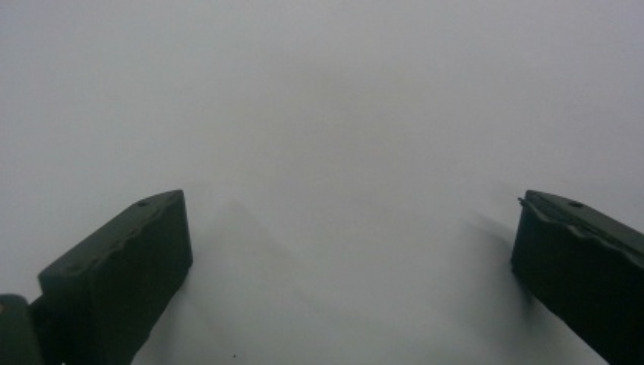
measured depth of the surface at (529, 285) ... 8.3 cm
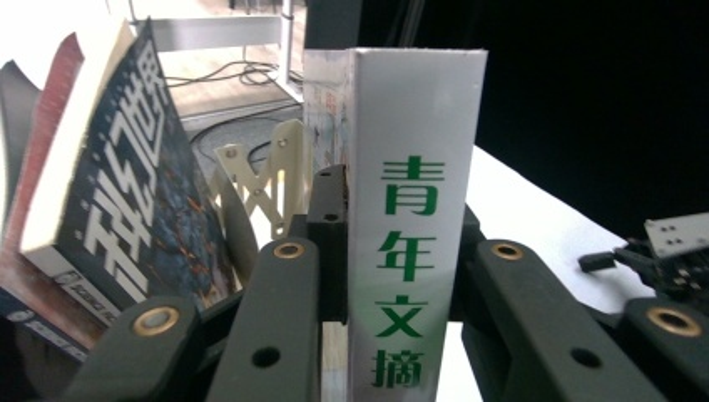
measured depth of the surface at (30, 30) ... 126.4 cm
